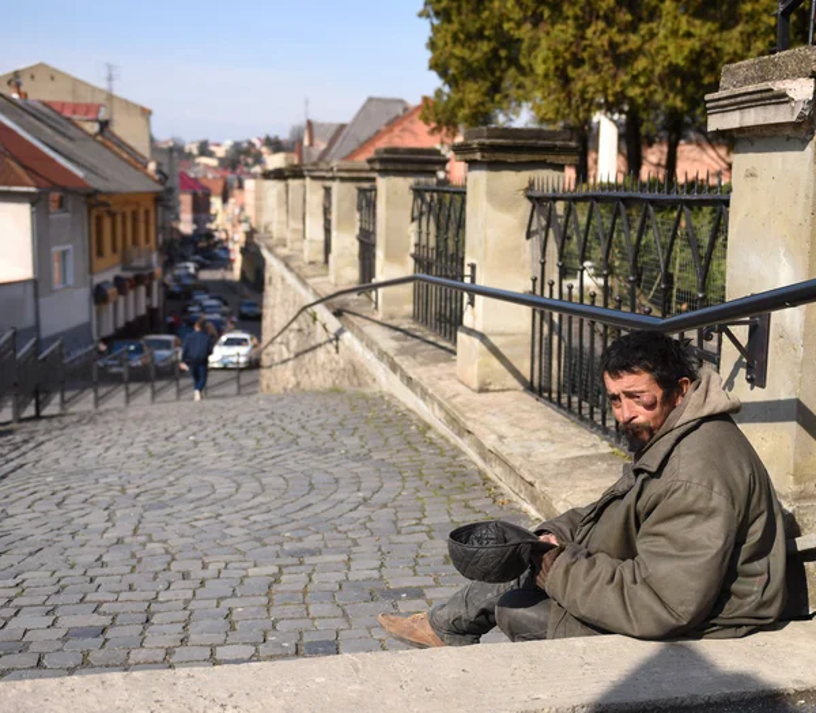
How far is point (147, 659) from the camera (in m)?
3.855
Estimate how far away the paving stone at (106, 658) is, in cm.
384.6
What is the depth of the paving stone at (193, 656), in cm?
387.3
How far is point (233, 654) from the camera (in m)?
3.887
